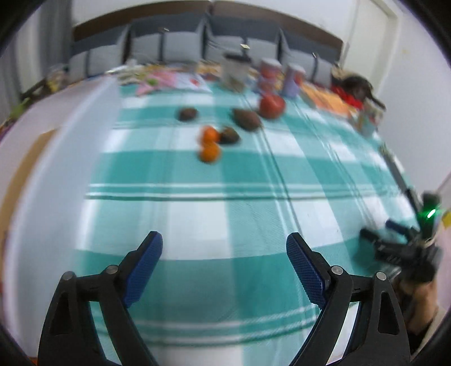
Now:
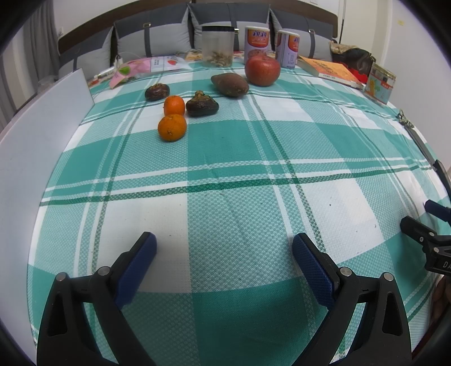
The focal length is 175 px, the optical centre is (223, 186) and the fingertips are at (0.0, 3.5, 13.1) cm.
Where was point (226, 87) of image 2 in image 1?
[245, 122]
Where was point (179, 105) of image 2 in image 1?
[214, 135]
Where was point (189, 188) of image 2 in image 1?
[226, 197]
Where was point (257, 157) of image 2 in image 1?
[266, 180]
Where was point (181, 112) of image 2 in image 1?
[215, 141]
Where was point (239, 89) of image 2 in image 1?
[255, 126]
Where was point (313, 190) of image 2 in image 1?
[299, 205]
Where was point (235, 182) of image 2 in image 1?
[253, 196]
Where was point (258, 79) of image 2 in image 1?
[268, 115]
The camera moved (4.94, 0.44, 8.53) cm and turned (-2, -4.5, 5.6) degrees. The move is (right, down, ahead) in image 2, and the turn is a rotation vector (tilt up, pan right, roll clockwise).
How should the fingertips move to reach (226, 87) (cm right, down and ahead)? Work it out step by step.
In image 1: (245, 122)
Lens distortion: significant, but it mostly cancels in the depth
With the camera's turn undone = (245, 122) rotated by (2, 4.5, -5.6) degrees = (253, 112)
Parallax in x = 253 - 226 = 27 px
Pixels from centre = 253 - 223 = 30 px
Depth = (focal length × move right - pixels from centre × move ahead) / parallax = (175 × 4.94 - 30 × 8.53) / 27 = (864.5 - 255.9) / 27 = 608.6 / 27 = 22.5 cm
Right of the camera ≈ 0.4 cm
Down from the camera ≈ -14.4 cm
Offset = (right, down, depth) - fingertips = (0.4, -14.4, 22.5) - (0.0, 3.5, 13.1) = (0.4, -17.9, 9.4) cm
Would the fingertips close on that exact spot? no
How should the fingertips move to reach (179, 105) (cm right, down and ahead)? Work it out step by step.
In image 1: (214, 135)
Lens distortion: too large to triangulate
Estimated depth ≈ 18.6 cm
Right of the camera ≈ -5.1 cm
Down from the camera ≈ -9.5 cm
Offset = (right, down, depth) - fingertips = (-5.1, -9.5, 18.6) - (0.0, 3.5, 13.1) = (-5.1, -13.0, 5.5) cm
Would the fingertips close on that exact spot? no
